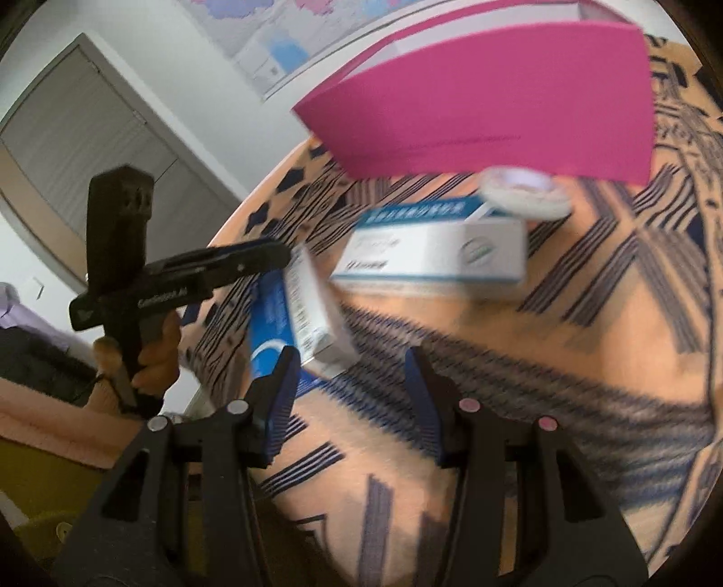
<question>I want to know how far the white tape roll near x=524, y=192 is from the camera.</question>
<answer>about 0.116 metres</answer>
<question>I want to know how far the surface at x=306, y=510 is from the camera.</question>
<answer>about 0.109 metres</answer>
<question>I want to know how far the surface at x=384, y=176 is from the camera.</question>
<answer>about 0.258 metres</answer>
